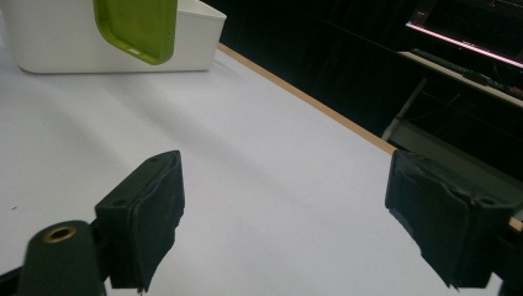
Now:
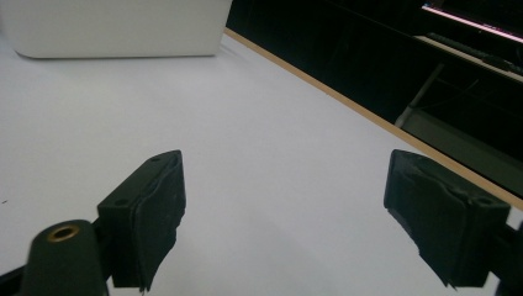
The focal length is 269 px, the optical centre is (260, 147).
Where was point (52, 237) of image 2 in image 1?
on the gripper
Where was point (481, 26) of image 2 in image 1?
[461, 43]
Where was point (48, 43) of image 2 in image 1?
[50, 59]
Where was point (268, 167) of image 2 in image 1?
[258, 176]
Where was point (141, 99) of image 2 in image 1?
[137, 112]
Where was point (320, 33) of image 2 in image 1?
[309, 48]
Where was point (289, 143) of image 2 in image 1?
[278, 154]
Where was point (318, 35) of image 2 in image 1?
[308, 49]
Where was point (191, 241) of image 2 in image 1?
[186, 244]
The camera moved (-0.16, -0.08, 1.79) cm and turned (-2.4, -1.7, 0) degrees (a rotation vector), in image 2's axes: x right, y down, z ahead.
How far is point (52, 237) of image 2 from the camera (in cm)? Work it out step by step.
Match in image 1: it moves with the camera, so can't triangulate
Estimated depth ≈ 5.8 cm
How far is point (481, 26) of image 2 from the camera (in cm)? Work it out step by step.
Match in image 1: (461, 43)
Lens distortion: small
Without the rotation = (461, 43) rotated by (2.4, 1.7, 0) degrees = (477, 27)
Disparity in x = 477 − 481 = -4 px, too small to triangulate
Estimated depth ≈ 128.3 cm
